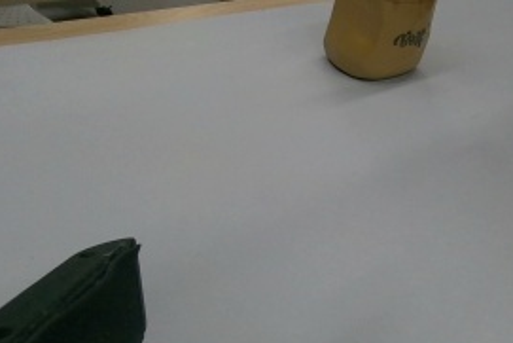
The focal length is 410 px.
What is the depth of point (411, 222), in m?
0.22
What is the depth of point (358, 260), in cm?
19.5
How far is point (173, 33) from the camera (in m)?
0.36
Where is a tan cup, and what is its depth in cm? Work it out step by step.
Pixel: (377, 29)
Opposite edges: (324, 39), (426, 39)
Size in the image = 426 - 324 = 102 px
True size ≈ 8.1 cm
Distance = focal length × true size / size in the image = 410 × 8.1 / 102 = 32.6 cm
